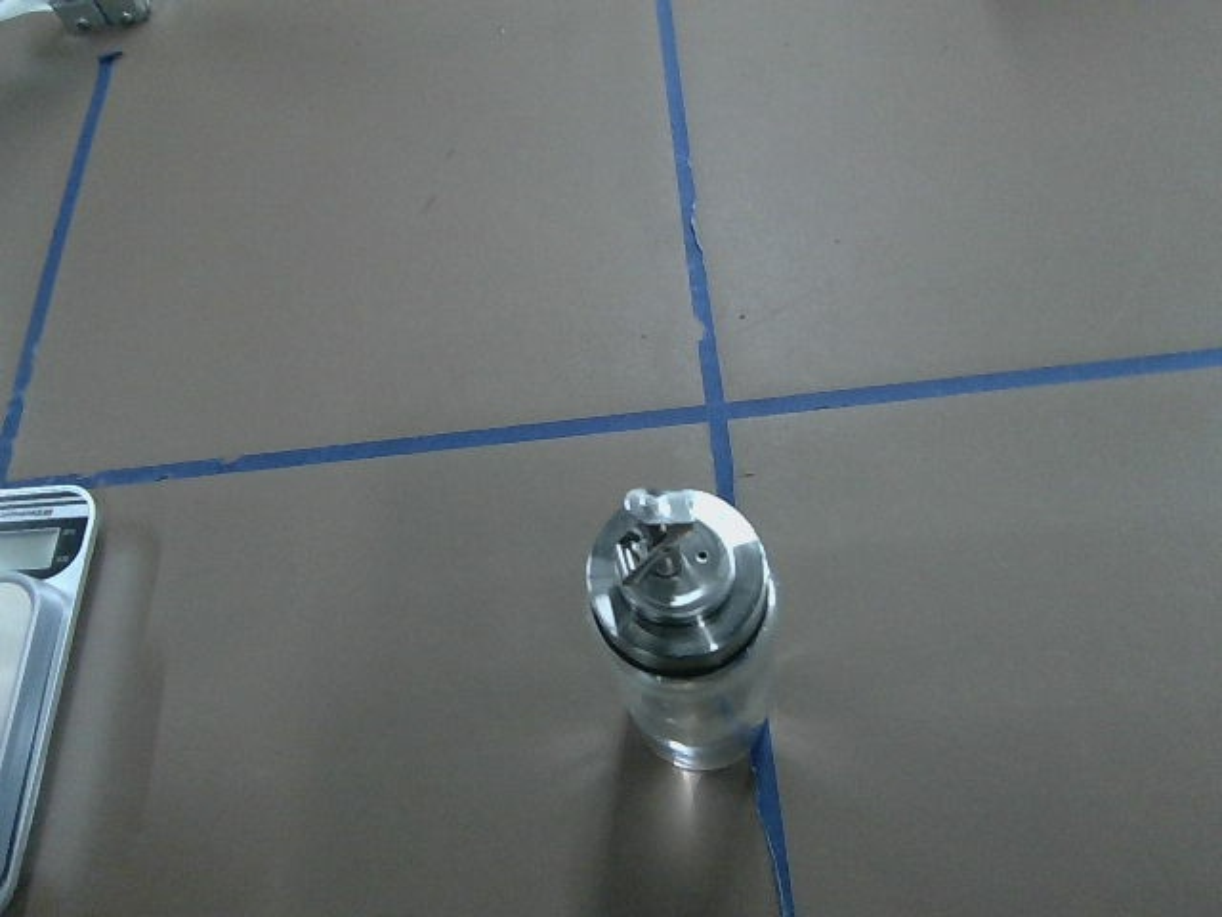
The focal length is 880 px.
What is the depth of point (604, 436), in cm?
45.8
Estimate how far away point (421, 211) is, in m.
0.540
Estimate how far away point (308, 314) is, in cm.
51.3
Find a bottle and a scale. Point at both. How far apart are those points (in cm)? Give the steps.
Bottle: at (680, 587), depth ≈ 23.8 cm
Scale: at (48, 524), depth ≈ 44.5 cm
Offset across the image ≈ 30.4 cm
Depth offset = 44.5 - 23.8 = 20.7 cm
Total distance = √(offset across the image² + depth offset²) = √(30.4² + 20.7²) = 36.8 cm
